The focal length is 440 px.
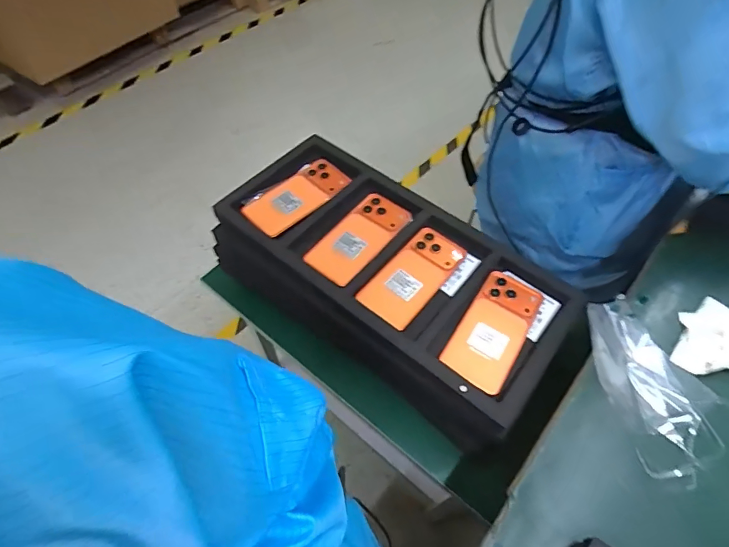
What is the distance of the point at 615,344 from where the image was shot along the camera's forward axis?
0.426 meters

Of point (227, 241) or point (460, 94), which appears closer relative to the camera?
point (227, 241)

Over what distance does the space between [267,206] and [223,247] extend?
90 mm

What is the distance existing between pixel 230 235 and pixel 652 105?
554 mm

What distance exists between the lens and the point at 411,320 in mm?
552

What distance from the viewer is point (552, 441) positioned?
1.249 ft

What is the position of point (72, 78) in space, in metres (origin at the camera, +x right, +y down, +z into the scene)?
(-1.007, -0.672, 1.519)

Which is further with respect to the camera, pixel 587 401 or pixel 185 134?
pixel 185 134

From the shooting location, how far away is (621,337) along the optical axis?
1.421ft

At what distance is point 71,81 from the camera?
152.3cm

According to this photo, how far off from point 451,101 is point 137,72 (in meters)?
1.219

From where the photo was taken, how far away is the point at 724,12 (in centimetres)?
41.0

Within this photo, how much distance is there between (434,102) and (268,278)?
143.8 cm

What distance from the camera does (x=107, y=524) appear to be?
0.149 meters

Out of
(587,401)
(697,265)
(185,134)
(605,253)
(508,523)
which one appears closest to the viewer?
(508,523)

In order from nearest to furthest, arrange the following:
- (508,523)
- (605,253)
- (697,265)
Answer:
(508,523) < (697,265) < (605,253)

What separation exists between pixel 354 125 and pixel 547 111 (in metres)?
1.303

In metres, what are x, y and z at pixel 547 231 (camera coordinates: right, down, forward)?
(0.323, -0.075, 0.769)

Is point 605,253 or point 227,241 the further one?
point 605,253

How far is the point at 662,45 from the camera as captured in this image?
0.465 meters

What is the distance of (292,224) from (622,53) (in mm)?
459

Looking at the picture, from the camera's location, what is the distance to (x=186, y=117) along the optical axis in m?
1.732

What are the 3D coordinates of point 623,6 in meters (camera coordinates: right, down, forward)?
(0.288, -0.295, 0.479)
